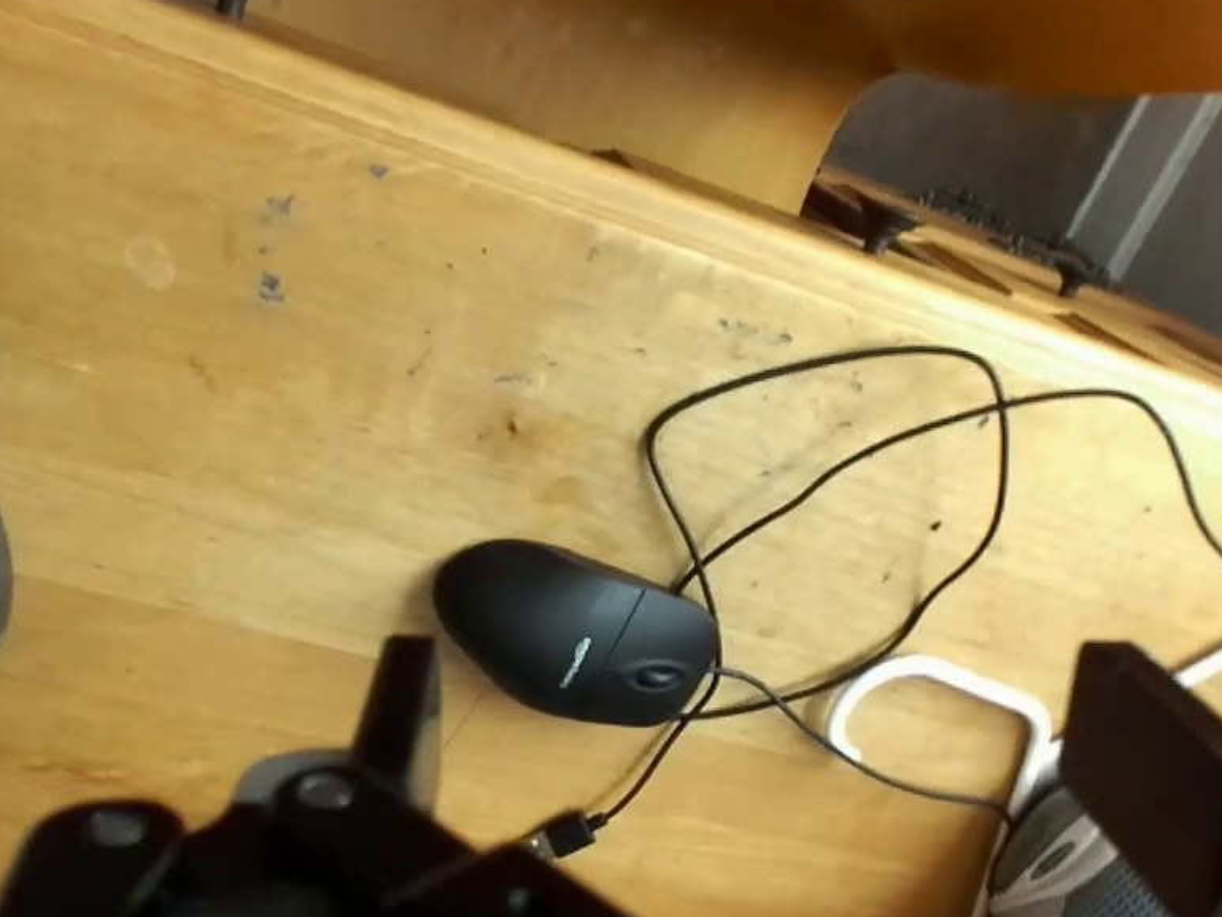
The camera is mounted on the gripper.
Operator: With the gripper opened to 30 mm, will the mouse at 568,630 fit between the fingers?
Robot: no
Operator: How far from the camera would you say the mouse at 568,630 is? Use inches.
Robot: 16.0 in
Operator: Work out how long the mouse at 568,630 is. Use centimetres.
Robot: 10.5 cm
